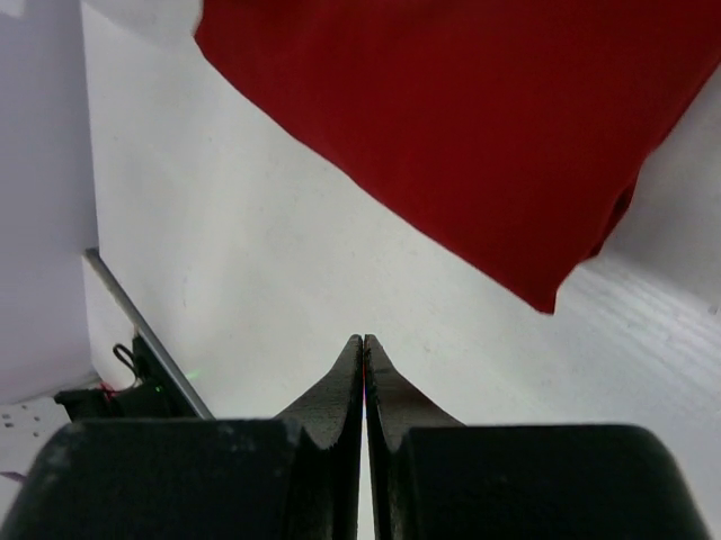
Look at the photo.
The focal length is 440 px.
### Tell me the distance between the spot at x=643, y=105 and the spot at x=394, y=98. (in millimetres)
Roughly 108 millimetres.

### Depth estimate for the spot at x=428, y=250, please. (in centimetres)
Roughly 24.5 centimetres from the viewpoint.

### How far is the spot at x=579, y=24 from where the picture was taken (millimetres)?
153 millimetres, roughly.

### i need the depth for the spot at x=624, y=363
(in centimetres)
That's 18.9 centimetres.

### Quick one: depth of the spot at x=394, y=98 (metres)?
Roughly 0.214 metres.

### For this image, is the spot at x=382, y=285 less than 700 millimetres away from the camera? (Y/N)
Y.

